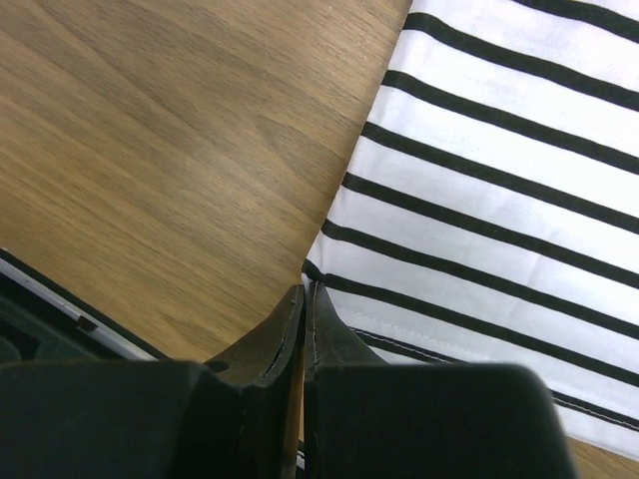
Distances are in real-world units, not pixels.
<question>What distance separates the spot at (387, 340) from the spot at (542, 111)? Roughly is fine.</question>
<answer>The distance is about 103 millimeters.</answer>
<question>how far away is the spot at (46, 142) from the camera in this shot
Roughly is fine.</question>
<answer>It's 156 millimeters away.</answer>
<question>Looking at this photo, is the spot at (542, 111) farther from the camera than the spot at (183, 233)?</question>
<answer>nope</answer>
